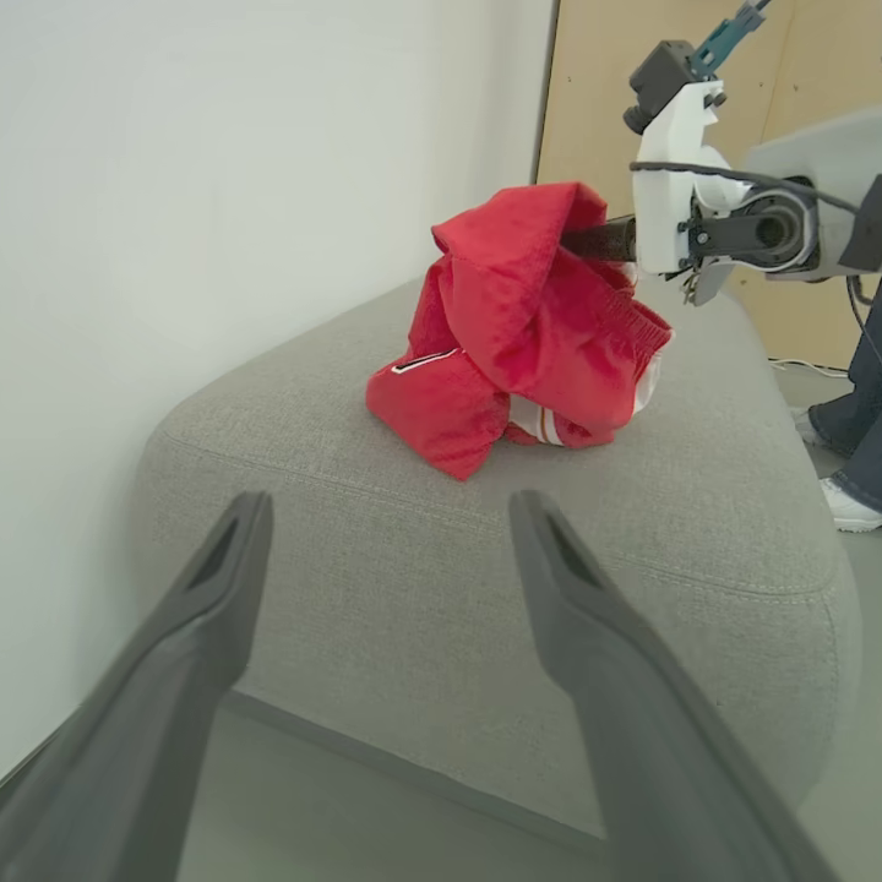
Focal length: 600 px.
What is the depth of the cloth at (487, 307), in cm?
40.6
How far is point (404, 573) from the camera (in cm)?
39.8
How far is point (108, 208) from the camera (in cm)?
45.7
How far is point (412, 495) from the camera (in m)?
0.406
